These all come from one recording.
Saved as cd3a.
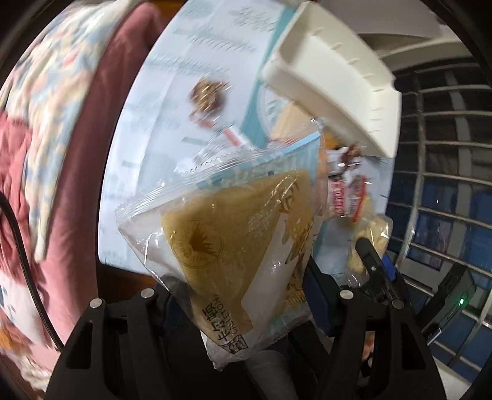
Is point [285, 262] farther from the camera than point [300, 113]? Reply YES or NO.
NO.

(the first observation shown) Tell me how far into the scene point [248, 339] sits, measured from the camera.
About 96 millimetres.

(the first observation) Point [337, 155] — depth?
About 279 millimetres.

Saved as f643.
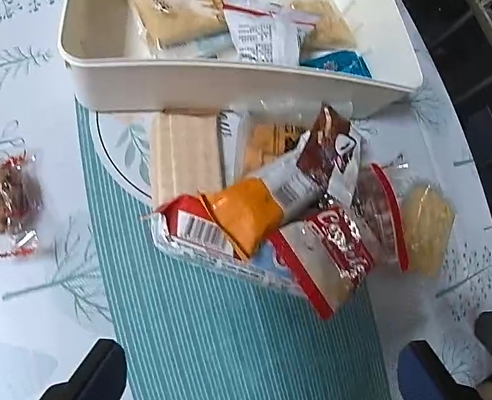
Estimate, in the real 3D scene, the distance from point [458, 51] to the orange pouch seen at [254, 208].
About 566 millimetres.

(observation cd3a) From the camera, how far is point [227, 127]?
About 276 millimetres.

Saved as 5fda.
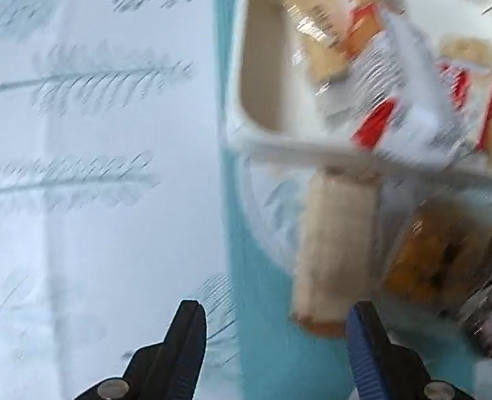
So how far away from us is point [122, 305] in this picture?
About 295 millimetres.

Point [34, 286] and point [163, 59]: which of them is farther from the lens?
Point [163, 59].

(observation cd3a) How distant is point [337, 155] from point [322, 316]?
About 275 millimetres.

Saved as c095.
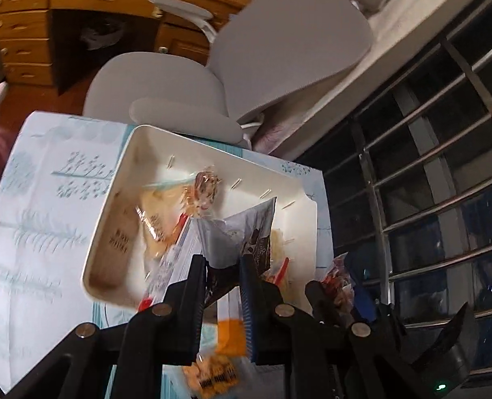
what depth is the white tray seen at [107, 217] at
About 290 millimetres.

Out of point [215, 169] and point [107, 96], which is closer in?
Point [215, 169].

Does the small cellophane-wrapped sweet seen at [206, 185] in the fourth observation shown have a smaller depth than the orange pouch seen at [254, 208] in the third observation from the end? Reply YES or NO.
NO.

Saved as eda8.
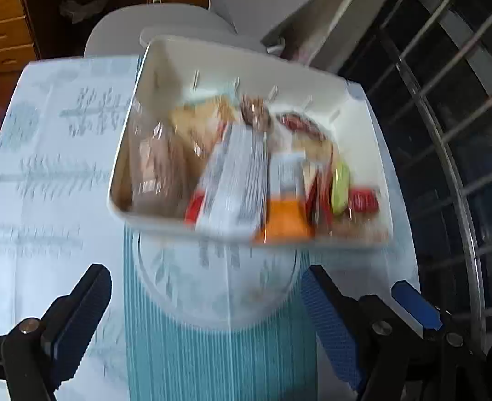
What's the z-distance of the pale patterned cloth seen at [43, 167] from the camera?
About 304 millimetres.

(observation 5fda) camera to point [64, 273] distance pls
About 289 millimetres.

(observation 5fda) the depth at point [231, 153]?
About 327 millimetres.

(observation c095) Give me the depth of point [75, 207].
About 328 millimetres.

